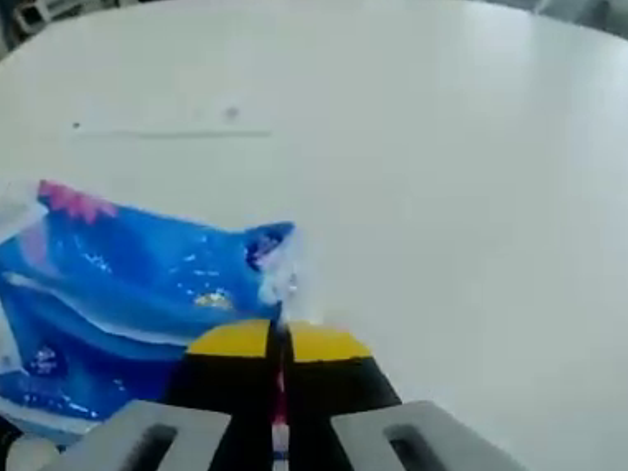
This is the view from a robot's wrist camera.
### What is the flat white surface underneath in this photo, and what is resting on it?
A blue plastic package is resting on a white tabletop.

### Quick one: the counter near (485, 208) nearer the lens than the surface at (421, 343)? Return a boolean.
false

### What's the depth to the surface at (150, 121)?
33.2 centimeters from the camera.

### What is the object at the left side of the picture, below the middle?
A shiny blue plastic package

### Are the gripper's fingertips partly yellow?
Yes, they are.

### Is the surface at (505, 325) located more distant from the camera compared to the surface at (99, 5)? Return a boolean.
false

